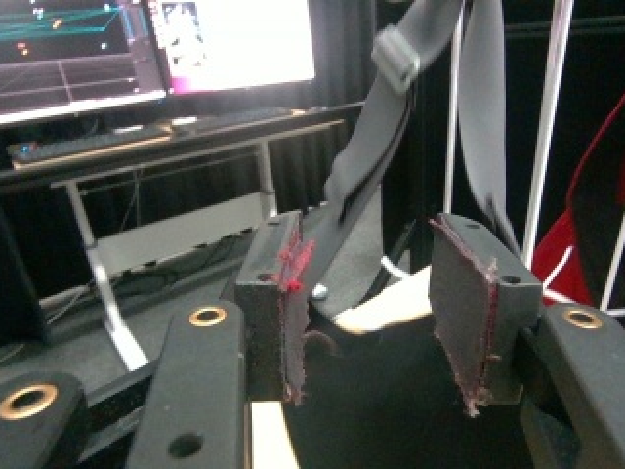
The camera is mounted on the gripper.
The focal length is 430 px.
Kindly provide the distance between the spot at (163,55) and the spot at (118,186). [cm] Estimated: 64.2 cm.
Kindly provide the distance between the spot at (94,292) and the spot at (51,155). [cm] Estimated: 95.8 cm.
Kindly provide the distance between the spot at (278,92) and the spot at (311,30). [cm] Estimated: 28.7 cm.
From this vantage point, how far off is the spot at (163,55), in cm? Roughly 150.4 cm.
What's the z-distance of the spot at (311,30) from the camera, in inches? Estimated at 68.2 in.
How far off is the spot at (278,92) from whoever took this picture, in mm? It's roughly 1844 mm from the lens.
